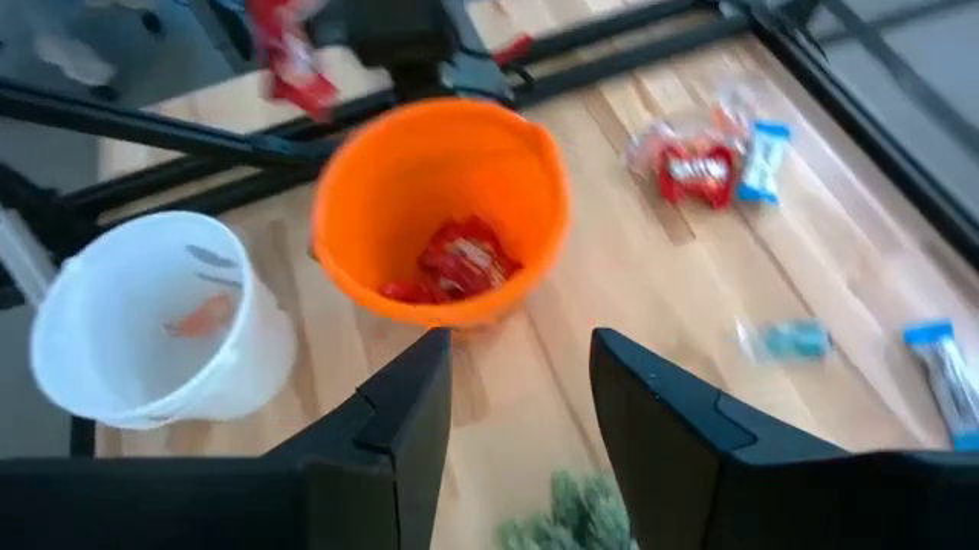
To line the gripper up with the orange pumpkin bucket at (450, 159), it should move 4.0 cm to the left and 0.1 cm up.
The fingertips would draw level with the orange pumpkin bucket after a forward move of 30.0 cm.
